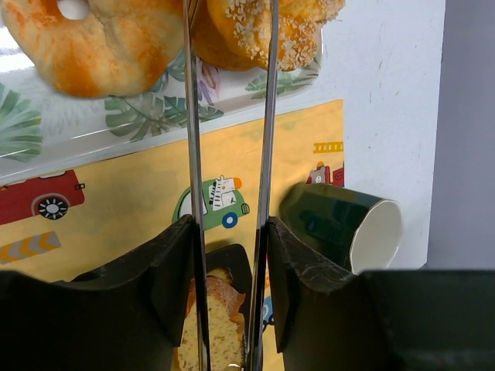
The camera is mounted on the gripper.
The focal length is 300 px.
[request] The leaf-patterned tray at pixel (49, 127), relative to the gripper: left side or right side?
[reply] left
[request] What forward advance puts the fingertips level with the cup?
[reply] 61 mm
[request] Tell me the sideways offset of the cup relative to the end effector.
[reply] right 103 mm
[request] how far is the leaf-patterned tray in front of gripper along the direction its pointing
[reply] 84 mm
